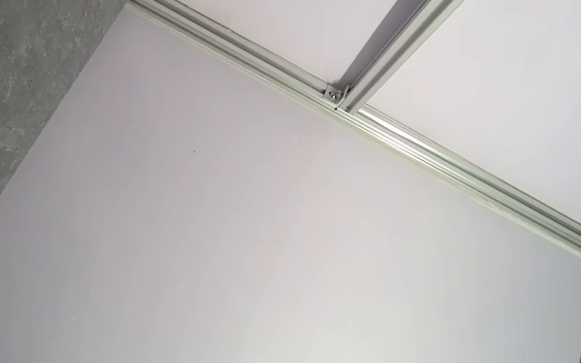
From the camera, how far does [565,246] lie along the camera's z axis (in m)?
0.90

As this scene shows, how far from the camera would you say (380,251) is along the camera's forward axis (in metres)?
0.79

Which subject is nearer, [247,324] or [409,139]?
[247,324]

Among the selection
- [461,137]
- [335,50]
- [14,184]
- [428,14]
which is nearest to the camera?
[428,14]

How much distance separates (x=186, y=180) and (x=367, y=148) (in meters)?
0.32

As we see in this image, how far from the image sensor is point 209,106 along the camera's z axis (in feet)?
2.44

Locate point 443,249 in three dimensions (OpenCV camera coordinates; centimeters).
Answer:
(26.0, 10.7, 82.4)

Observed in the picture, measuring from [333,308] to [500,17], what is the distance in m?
0.44

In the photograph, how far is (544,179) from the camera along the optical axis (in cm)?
80.6

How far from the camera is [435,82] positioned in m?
0.70

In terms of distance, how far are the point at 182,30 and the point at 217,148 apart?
0.20 m

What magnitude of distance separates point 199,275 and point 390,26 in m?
0.42

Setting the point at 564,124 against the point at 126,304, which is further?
the point at 564,124

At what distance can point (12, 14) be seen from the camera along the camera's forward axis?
40.6 cm

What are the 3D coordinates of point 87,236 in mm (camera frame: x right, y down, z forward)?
(-278, 69, 634)

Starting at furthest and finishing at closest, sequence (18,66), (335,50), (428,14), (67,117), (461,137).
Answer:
(461,137) → (335,50) → (67,117) → (428,14) → (18,66)

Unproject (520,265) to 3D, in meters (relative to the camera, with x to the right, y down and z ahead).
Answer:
(0.408, 0.137, 0.864)

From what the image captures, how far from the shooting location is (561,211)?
2.847 ft

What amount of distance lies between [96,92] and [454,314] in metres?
0.66

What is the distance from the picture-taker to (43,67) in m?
0.52

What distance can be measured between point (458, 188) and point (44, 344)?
0.69 m

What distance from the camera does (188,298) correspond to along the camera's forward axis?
0.67 meters

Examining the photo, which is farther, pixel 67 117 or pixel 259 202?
pixel 259 202
